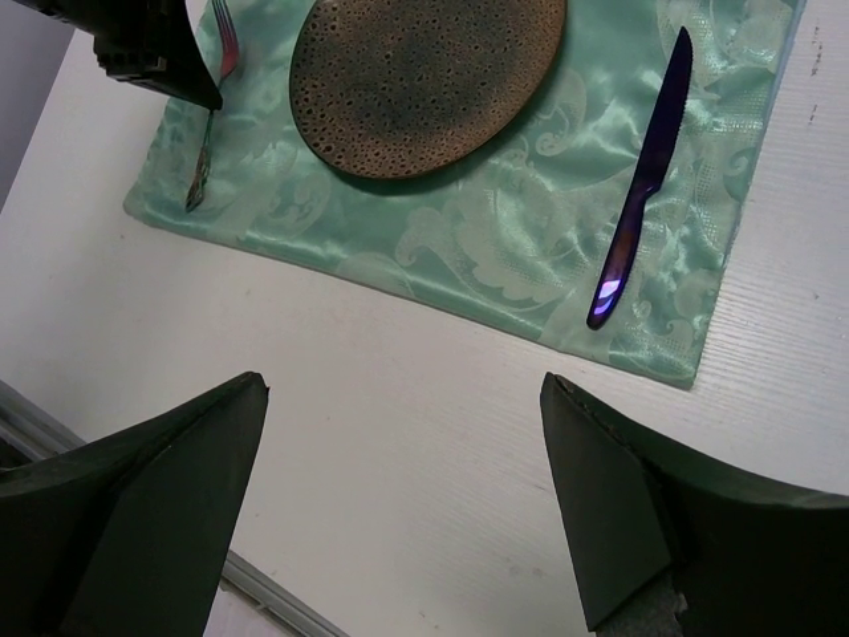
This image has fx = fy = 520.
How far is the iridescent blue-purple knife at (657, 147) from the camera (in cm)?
35.4
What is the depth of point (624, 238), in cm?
34.0
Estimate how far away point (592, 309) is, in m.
0.340
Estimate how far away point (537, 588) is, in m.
0.328
